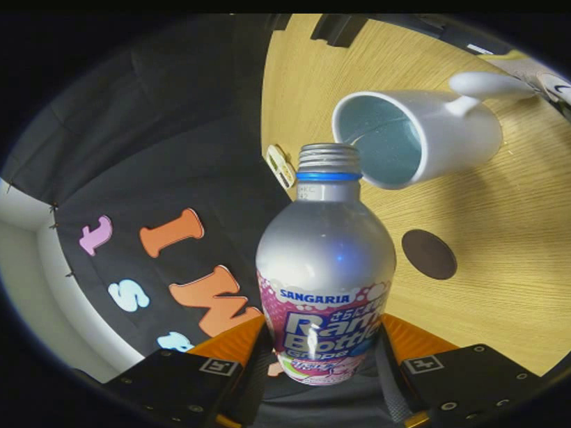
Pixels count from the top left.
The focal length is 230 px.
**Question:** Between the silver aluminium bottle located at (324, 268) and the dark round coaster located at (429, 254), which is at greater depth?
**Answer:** The dark round coaster is the farther one.

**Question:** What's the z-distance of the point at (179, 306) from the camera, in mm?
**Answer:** That's 688 millimeters.

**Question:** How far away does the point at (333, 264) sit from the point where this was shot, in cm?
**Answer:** 7.6 centimeters or so.

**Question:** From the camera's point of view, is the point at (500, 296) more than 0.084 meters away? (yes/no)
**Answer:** Yes

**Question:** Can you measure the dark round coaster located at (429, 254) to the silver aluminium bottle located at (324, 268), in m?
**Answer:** I get 0.187 meters.

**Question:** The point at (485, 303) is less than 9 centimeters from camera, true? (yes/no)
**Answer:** No

